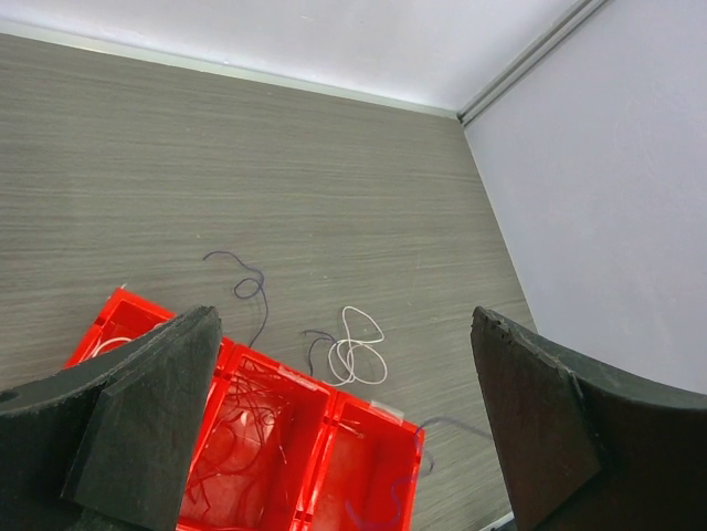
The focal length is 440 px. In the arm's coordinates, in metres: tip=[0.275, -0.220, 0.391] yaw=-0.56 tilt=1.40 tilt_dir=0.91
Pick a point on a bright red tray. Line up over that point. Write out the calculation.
Bright red tray: at (291, 453)
Going straight down, the gripper lands at: (161, 439)
Offset right in the image: about 0.125 m
Offset up in the image: about -0.010 m
Image right, in the arm's axes = (cos(yaw), sin(yaw)) = (cos(-0.56), sin(-0.56)) = (0.847, -0.531)
Image up, in the arm's axes = (-sin(yaw), cos(yaw)) = (0.531, 0.847)
Move = offset right * image right + offset up * image up = 0.125 * (0.847, -0.531) + (-0.010) * (0.531, 0.847) = (0.101, -0.075) m
New position = tip + move = (0.275, -0.220) + (0.101, -0.075) = (0.376, -0.295) m
Distance to move = sqrt(0.101^2 + (-0.075)^2) = 0.126 m
Lined up before the move (within 0.02 m)? 0.126 >= 0.02, so no
